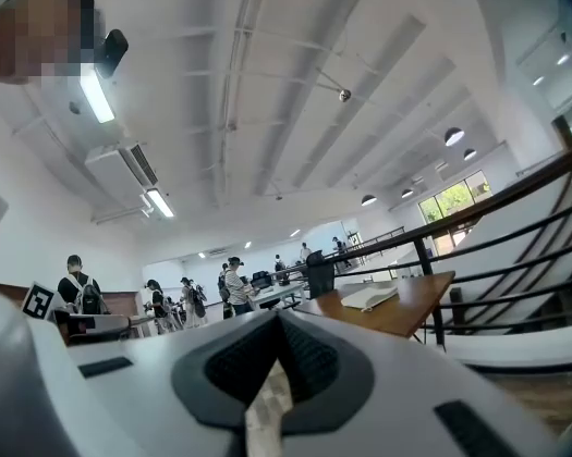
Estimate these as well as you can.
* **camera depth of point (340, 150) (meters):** 4.3
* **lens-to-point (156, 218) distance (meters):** 3.7
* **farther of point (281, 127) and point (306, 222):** point (306, 222)
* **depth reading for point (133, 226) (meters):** 3.5
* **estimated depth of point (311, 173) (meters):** 4.8
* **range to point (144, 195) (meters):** 2.1
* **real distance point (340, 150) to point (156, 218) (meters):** 5.5
